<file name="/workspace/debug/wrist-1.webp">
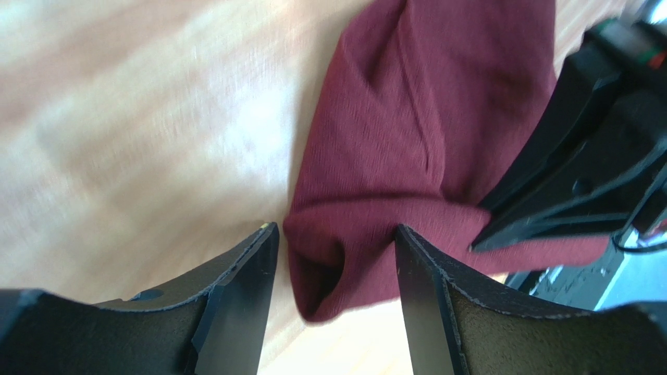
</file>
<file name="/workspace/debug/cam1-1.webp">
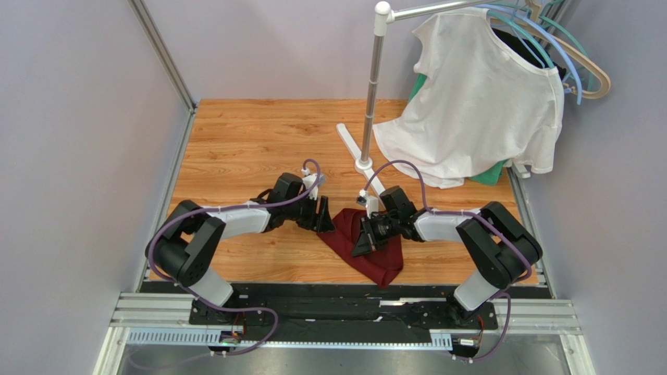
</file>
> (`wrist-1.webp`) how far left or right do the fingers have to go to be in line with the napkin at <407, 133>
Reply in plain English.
3.6cm right or so.
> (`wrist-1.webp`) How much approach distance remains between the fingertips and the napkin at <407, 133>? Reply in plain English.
5.4cm more.
